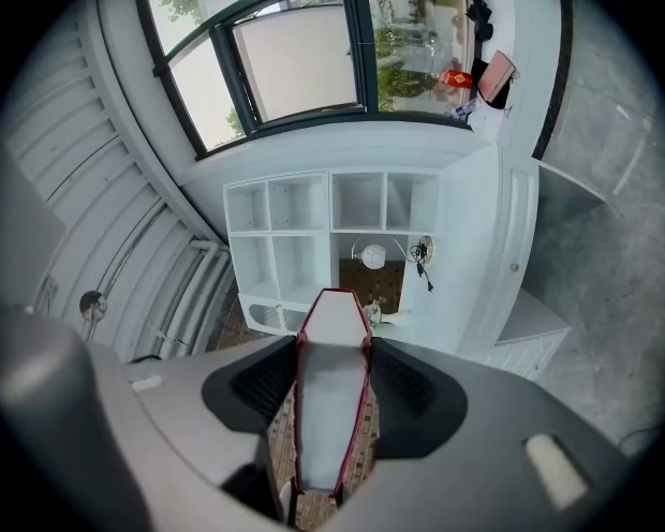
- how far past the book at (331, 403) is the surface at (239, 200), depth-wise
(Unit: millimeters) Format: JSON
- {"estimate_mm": 827}
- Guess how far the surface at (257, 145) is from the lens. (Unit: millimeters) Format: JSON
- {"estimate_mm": 791}
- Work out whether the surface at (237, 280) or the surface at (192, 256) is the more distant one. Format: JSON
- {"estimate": "surface at (192, 256)"}
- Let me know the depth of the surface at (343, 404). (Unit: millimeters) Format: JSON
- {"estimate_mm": 90}
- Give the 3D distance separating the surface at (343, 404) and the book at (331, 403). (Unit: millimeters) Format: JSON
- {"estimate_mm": 8}
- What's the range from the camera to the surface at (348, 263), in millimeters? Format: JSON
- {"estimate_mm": 1622}
